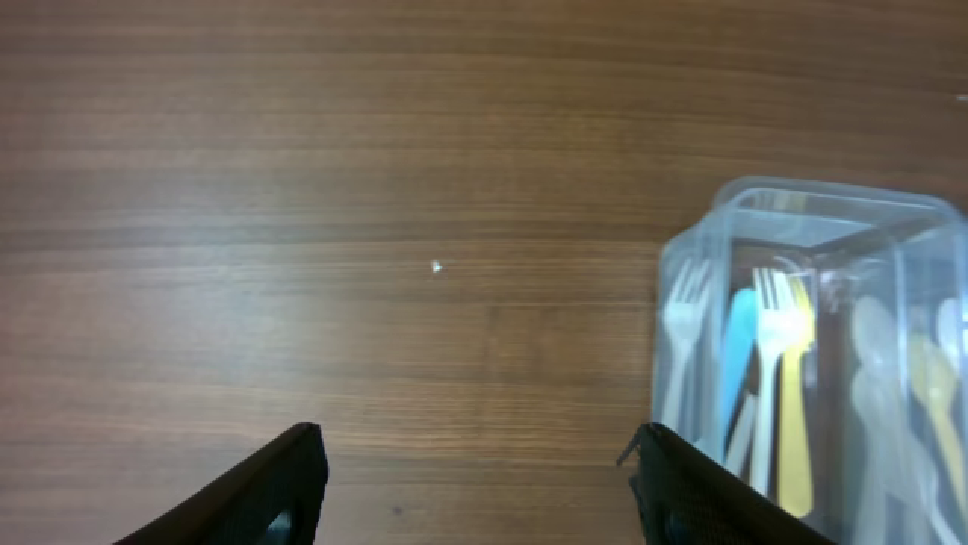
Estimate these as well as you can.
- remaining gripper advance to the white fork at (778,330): 21.9 centimeters
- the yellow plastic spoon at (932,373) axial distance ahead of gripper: 20.6 centimeters
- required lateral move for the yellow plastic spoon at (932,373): right
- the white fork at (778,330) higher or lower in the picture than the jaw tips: higher
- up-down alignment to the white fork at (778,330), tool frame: 11.4 centimeters down
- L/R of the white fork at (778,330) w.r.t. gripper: right
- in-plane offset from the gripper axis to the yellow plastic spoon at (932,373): 31.5 centimeters right, then 14.1 centimeters down
